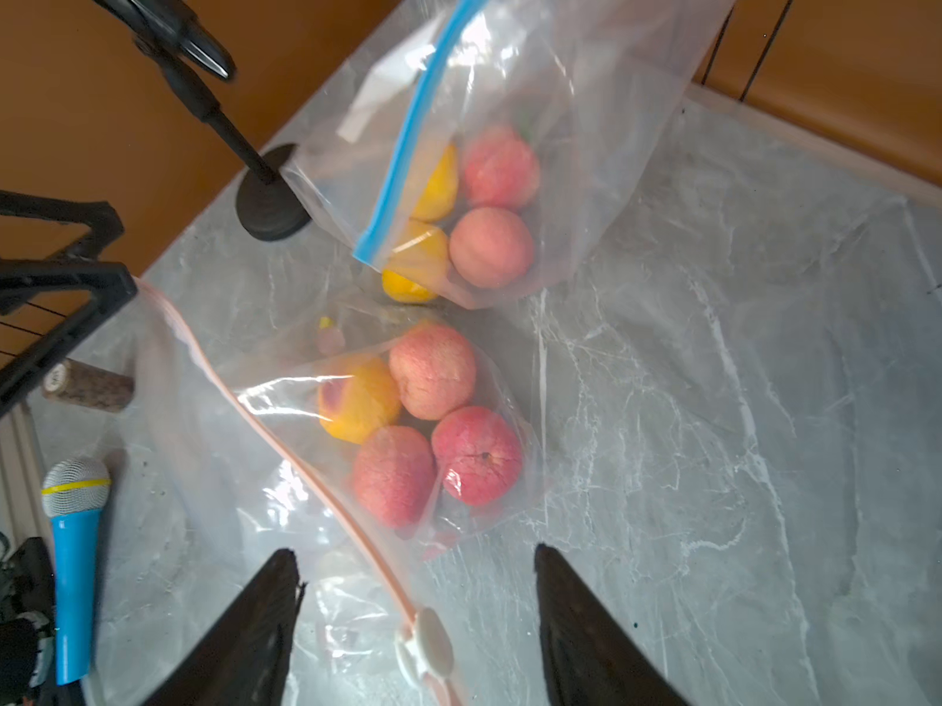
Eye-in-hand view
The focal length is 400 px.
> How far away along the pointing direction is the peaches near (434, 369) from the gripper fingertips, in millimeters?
Approximately 183 mm
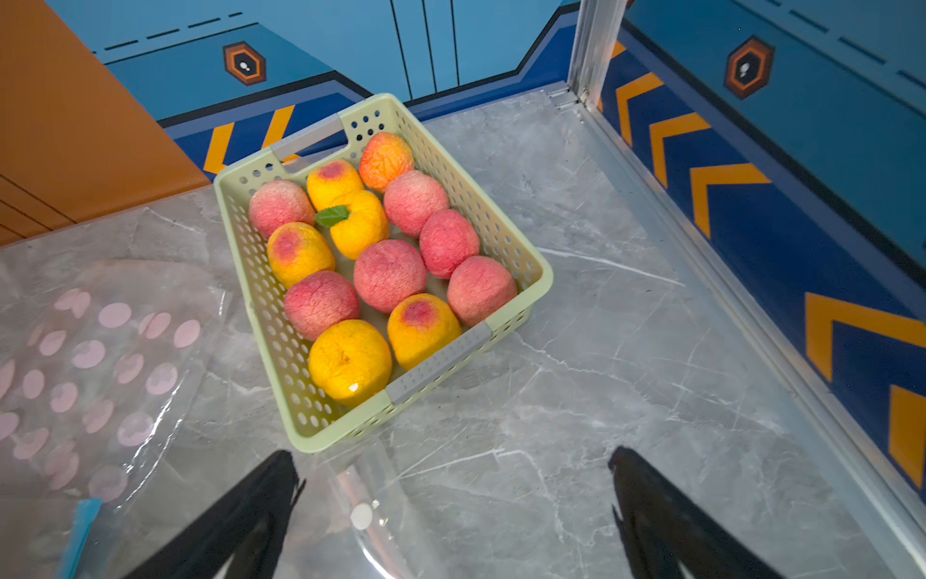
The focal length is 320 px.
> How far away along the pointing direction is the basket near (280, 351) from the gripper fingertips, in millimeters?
Approximately 136 mm
